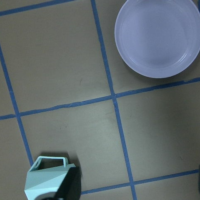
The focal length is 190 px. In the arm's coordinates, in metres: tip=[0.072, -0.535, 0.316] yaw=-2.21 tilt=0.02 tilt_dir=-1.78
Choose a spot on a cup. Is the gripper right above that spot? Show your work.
Cup: at (47, 180)
Where the gripper would land: (126, 110)
Error right in the picture ≈ -0.184 m
Error up in the picture ≈ -0.146 m
Picture right, in the arm's axes = (cos(yaw), sin(yaw)) = (cos(-2.21), sin(-2.21)) = (-0.597, -0.803)
Picture up, in the arm's axes = (-sin(yaw), cos(yaw)) = (0.803, -0.597)
Move = error right × picture right + error up × picture up = -0.184 × (-0.597, -0.803) + (-0.146) × (0.803, -0.597) = (-0.007, 0.235) m
Goal = tip + move = (0.072, -0.535) + (-0.007, 0.235) = (0.065, -0.300) m
Length of the move = √((-0.007)² + 0.235²) = 0.235 m
Lined up (within 0.02 m)? 0.235 ≥ 0.02, so no
